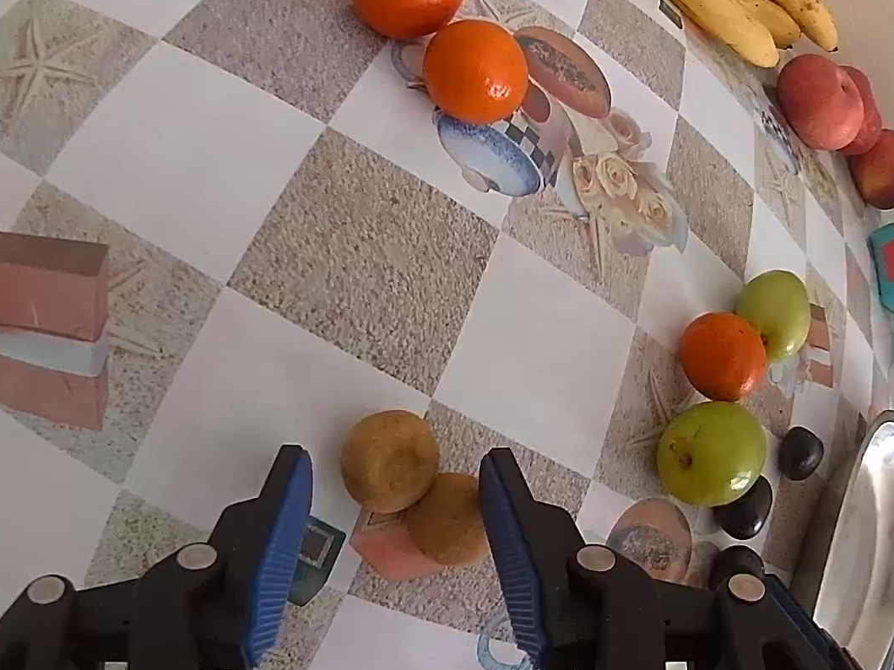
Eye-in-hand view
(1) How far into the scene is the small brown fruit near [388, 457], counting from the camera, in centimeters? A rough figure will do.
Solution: From where the picture was taken, the small brown fruit near [388, 457] is about 12 centimeters away.
